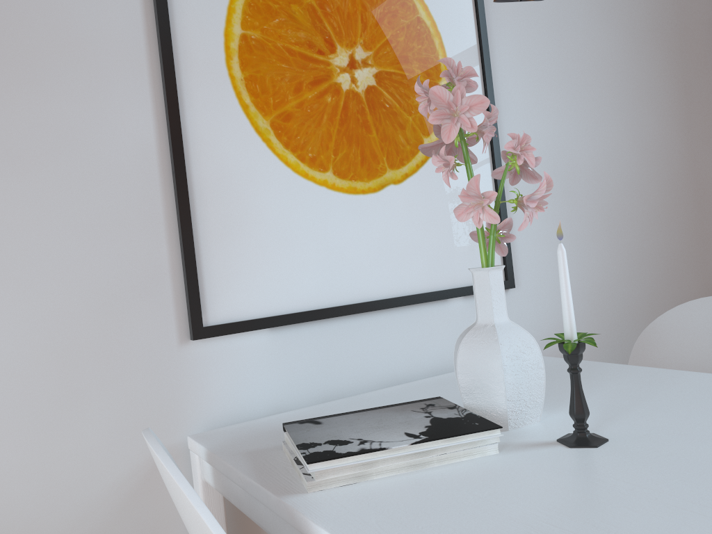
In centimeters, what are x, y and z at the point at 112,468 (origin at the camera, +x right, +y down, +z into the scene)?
(-38, 35, 104)

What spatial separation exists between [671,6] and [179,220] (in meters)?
1.70

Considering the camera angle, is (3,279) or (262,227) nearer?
(3,279)

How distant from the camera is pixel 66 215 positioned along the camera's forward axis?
1.03 metres

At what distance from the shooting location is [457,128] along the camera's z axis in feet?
3.09

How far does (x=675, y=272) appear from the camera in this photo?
72.8 inches

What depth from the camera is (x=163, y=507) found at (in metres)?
1.08

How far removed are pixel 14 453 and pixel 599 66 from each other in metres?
1.68

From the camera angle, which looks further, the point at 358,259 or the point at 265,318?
the point at 358,259

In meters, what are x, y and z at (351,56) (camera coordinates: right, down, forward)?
(0.03, -0.43, 1.31)

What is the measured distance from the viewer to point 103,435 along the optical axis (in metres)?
1.04

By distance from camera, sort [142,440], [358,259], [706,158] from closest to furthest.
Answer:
[142,440] → [358,259] → [706,158]

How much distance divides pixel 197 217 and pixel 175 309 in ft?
0.56

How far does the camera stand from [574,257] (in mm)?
1633

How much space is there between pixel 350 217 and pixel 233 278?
284 mm

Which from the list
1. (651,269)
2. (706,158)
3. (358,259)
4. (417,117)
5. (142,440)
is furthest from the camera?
(706,158)

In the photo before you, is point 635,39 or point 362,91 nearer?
point 362,91

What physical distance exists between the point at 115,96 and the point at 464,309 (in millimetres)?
872

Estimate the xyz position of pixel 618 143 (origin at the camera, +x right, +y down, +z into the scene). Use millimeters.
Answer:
(798, -331, 1749)

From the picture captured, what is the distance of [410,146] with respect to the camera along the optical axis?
1.37 m

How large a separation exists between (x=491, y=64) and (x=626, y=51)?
544 mm

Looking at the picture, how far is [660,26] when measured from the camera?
74.0 inches

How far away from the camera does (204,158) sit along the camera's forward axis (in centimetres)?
114
